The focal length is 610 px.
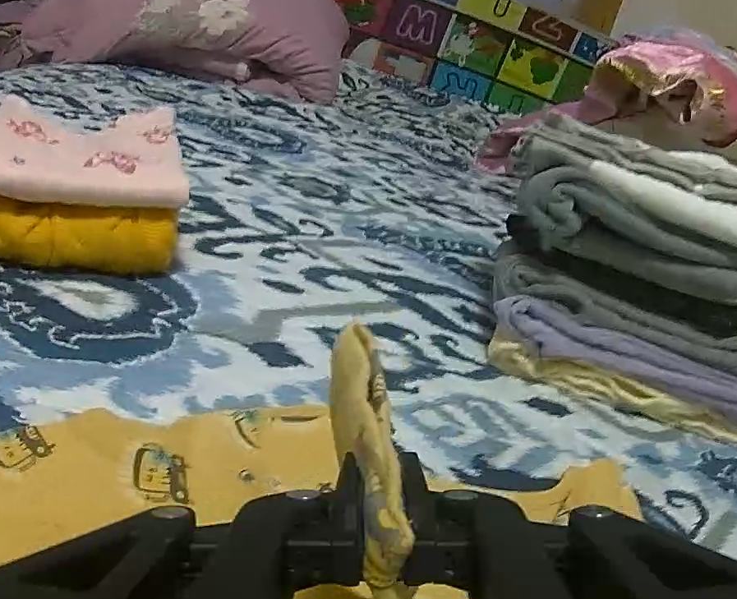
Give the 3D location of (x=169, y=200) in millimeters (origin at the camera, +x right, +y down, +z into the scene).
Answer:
(-129, -65, 383)

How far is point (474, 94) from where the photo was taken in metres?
1.621

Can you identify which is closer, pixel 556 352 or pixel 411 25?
pixel 556 352

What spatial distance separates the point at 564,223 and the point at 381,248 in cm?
21.7

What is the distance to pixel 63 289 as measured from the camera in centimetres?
35.6

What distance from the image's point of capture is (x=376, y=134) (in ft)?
3.747

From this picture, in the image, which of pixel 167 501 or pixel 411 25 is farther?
pixel 411 25

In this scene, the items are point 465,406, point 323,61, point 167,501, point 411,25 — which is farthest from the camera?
point 411,25

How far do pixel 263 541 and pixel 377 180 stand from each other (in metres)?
0.773

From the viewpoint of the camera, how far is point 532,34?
4.941ft

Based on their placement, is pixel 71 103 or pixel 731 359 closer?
pixel 731 359

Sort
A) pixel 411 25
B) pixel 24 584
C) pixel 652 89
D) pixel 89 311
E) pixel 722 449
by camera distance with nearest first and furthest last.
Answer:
pixel 24 584 → pixel 89 311 → pixel 722 449 → pixel 652 89 → pixel 411 25

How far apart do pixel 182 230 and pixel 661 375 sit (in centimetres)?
40.5

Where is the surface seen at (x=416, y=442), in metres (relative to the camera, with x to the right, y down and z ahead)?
(0.027, 0.081, 0.341)

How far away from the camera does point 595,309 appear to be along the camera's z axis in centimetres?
44.4

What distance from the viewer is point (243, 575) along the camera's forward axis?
0.074m

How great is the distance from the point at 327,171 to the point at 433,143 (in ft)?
1.639

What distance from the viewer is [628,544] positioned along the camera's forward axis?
8.0 centimetres

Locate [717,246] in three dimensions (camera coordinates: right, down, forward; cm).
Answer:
(27.5, -4.5, 42.9)

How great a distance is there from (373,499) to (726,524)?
1.213ft

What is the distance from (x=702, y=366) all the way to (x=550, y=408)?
14.6 cm

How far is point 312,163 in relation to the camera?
811 millimetres

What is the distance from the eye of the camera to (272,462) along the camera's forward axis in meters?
0.279
